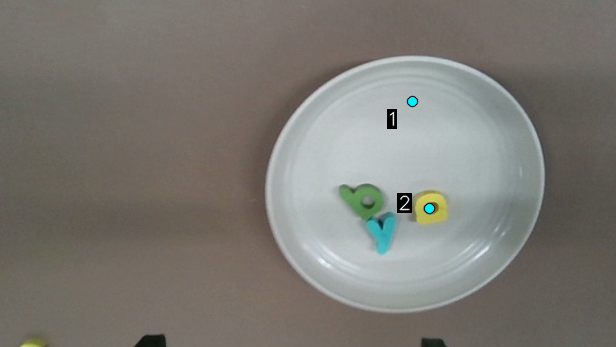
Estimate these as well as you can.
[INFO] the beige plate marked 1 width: 198 mm.
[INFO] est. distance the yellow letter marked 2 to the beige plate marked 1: 86 mm.
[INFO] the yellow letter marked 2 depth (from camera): 337 mm.
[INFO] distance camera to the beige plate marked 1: 303 mm.
